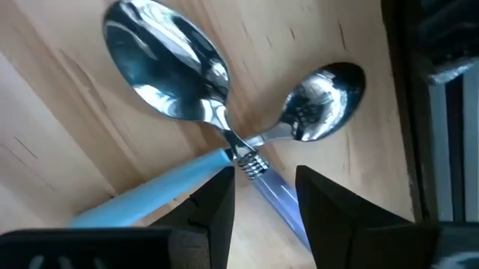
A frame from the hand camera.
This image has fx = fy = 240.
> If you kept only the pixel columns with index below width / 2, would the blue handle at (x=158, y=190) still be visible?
yes
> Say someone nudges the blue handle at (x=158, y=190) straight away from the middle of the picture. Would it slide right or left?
left
